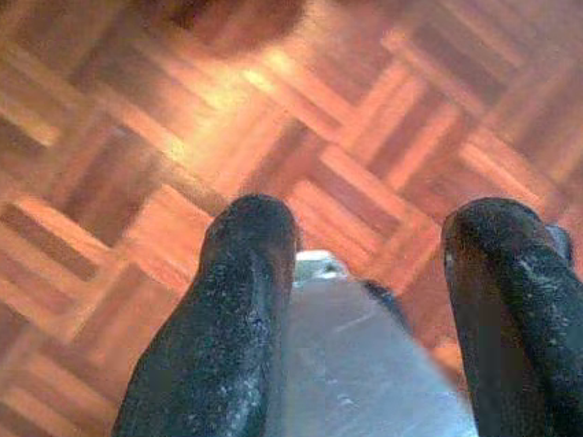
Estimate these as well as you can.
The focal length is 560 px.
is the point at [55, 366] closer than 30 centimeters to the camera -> Nope.
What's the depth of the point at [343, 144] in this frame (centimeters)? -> 63.2 centimeters.
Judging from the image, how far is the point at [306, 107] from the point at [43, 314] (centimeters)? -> 38.3 centimeters.
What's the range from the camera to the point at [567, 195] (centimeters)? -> 63.7 centimeters.
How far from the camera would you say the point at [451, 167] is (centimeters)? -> 63.4 centimeters.
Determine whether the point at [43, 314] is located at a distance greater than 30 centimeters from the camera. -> Yep.
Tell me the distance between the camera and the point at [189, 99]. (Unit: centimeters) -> 62.9 centimeters.
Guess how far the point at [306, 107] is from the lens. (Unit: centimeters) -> 62.9 centimeters.
